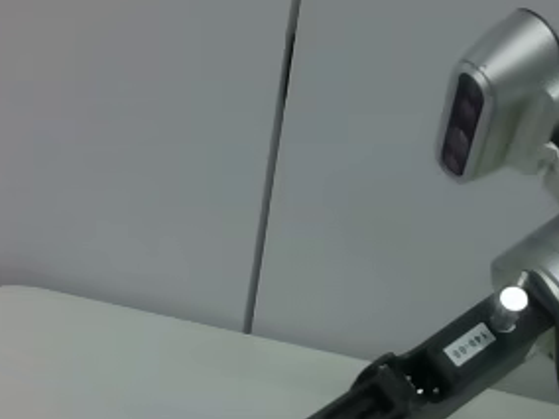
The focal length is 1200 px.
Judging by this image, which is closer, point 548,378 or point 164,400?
point 164,400

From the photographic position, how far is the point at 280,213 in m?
0.801

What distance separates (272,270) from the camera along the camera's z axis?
809mm

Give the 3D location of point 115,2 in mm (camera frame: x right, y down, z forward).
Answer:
(-108, -135, 805)

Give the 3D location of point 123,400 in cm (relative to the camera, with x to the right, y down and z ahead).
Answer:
(-8.6, 10.5, 65.5)

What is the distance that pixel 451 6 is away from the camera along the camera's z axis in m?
0.752

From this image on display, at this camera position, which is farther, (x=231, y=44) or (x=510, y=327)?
(x=231, y=44)

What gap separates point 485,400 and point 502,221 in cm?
11.5

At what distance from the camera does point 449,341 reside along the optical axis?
50.1cm

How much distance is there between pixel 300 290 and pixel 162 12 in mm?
204

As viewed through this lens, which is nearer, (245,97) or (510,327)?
(510,327)

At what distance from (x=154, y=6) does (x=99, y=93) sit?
70mm

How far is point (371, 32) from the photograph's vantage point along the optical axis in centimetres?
76.7

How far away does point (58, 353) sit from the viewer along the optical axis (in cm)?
71.5

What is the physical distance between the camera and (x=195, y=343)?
77.7 cm

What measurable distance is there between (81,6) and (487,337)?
424 millimetres

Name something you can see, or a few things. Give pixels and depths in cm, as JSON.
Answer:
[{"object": "light wall", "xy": [52, 26], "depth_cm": 81.9}]

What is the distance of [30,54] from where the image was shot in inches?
32.54
